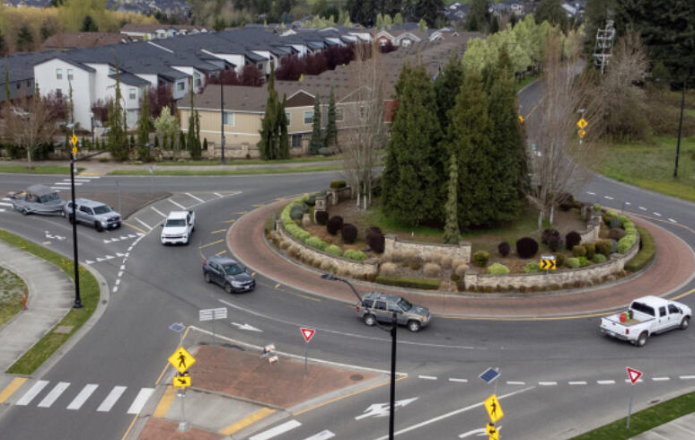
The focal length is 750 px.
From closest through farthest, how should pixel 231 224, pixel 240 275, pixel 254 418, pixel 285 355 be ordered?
pixel 254 418, pixel 285 355, pixel 240 275, pixel 231 224

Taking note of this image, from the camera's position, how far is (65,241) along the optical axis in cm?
4375

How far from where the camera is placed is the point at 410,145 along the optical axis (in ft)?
137

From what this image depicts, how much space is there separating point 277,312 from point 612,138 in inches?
2119

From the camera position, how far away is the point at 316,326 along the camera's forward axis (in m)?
32.3

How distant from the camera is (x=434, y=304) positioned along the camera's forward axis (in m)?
35.0

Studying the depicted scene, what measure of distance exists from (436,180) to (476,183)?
215 centimetres

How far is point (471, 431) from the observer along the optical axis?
957 inches

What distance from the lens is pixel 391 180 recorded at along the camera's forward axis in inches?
1695

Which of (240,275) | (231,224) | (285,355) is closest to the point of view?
(285,355)

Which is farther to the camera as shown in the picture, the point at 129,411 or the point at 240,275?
the point at 240,275

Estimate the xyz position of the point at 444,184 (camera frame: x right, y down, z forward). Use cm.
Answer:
(531, -197, 4140)

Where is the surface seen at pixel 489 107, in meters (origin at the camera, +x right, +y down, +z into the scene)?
(8.10, -6.44, 42.78)

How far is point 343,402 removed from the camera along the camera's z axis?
25843mm

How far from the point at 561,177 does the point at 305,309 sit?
1731 centimetres

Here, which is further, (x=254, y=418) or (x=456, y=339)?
(x=456, y=339)

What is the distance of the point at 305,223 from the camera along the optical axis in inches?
1752

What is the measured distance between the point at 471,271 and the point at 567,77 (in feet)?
44.0

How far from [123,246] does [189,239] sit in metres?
3.77

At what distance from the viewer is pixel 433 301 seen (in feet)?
116

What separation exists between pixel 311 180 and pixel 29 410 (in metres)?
36.9

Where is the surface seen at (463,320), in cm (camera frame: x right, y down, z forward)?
(512, 440, 3337)

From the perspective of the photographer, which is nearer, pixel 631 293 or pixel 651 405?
pixel 651 405
